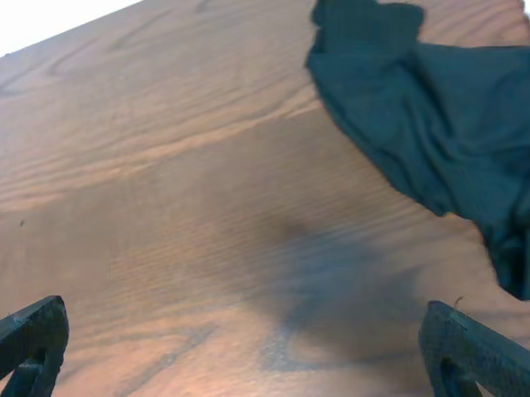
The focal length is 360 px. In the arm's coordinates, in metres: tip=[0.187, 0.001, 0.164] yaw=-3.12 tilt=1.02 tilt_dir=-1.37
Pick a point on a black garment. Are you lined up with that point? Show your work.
Black garment: at (472, 120)
Going straight down, the gripper lands at: (316, 385)
Gap right in the image ≈ 0.136 m
Gap up in the image ≈ 0.171 m
Image right, in the arm's axes = (cos(yaw), sin(yaw)) = (cos(-3.12), sin(-3.12)) = (-1.000, -0.022)
Image up, in the arm's axes = (-sin(yaw), cos(yaw)) = (0.022, -1.000)
Move = gap right · image right + gap up · image up = 0.136 · (-1.000, -0.022) + 0.171 · (0.022, -1.000) = (-0.132, -0.174) m
Goal = tip + move = (0.187, 0.001) + (-0.132, -0.174) = (0.055, -0.173) m
Length of the move = √((-0.132)² + (-0.174)²) = 0.218 m
Lined up (within 0.02 m)? 0.218 ≥ 0.02, so no
